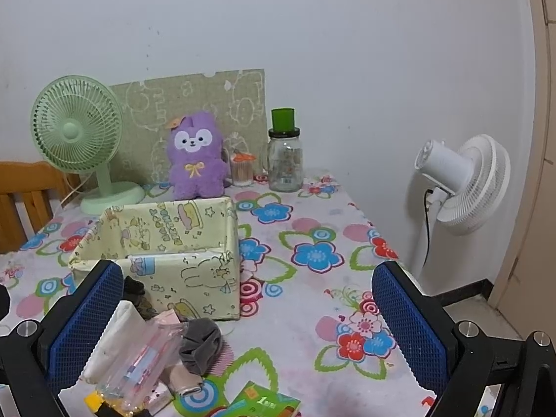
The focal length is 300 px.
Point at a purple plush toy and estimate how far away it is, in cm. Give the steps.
Location: (197, 157)
Edge pixels: (168, 157), (222, 153)
Size in the image = √((222 − 168)² + (157 − 153)²) = 54 px
Real size ≈ 12.8 cm
Distance from the camera = focal length × real size / size in the image = 300 × 12.8 / 54 = 71.1 cm
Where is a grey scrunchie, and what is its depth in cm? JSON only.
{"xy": [199, 340], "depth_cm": 25.7}
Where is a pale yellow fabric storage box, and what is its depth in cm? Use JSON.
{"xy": [170, 259], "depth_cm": 30.1}
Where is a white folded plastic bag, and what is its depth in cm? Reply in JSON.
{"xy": [110, 338], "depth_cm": 22.4}
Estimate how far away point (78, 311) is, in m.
0.074
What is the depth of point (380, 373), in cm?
23.6
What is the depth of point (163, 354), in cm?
24.2
